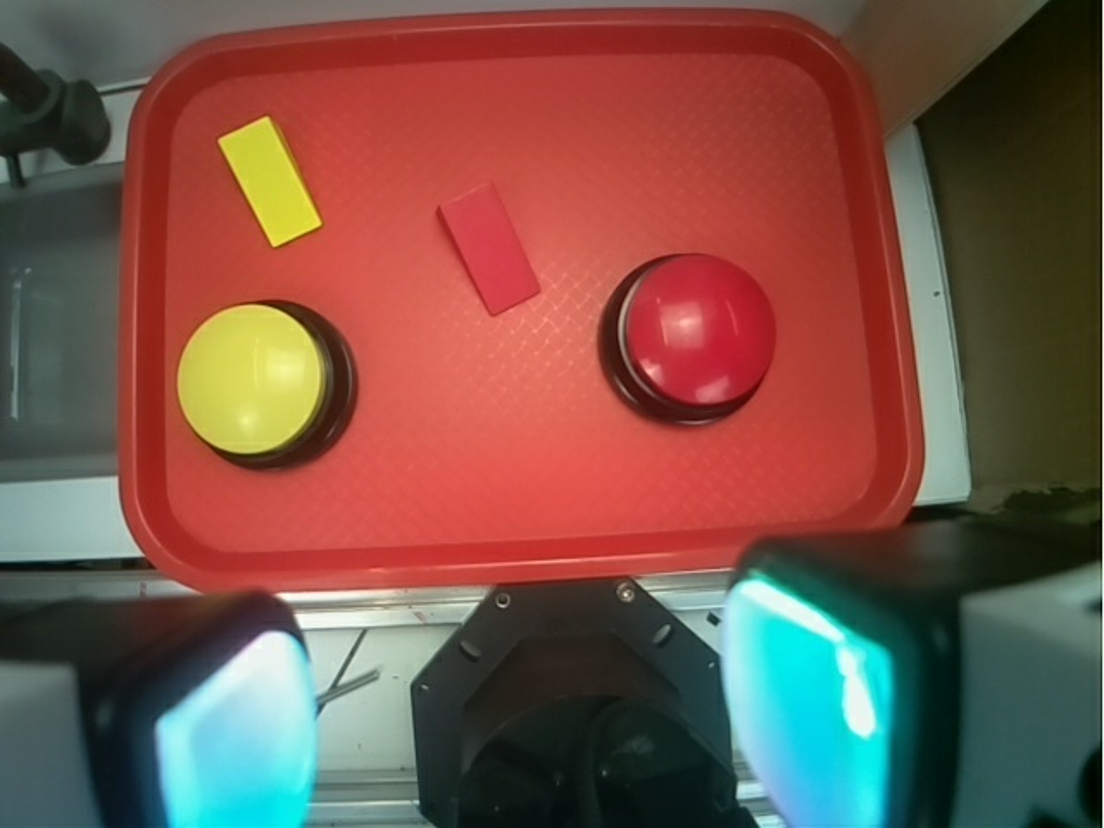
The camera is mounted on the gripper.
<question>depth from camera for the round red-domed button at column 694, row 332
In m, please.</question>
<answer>0.271 meters.</answer>
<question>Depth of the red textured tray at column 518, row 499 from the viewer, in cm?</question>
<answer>29.7 centimeters.</answer>
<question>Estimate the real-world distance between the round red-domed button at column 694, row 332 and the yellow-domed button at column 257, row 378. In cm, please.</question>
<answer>20.8 centimeters.</answer>
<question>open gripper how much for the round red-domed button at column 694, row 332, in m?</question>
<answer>0.078 meters.</answer>
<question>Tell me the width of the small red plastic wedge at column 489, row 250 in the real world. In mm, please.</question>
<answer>31 millimeters.</answer>
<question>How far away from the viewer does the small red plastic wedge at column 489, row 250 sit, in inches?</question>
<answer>11.5 inches.</answer>
